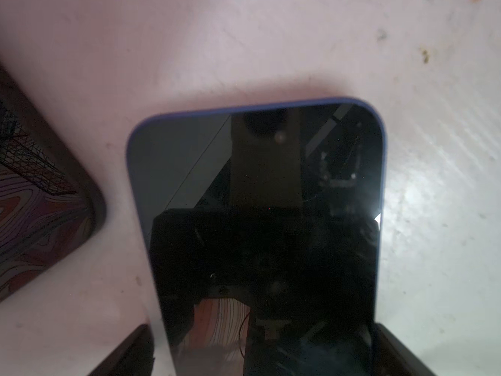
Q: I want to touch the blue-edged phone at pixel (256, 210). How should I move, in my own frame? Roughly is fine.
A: 0 centimetres to the left, 5 centimetres up and 0 centimetres forward
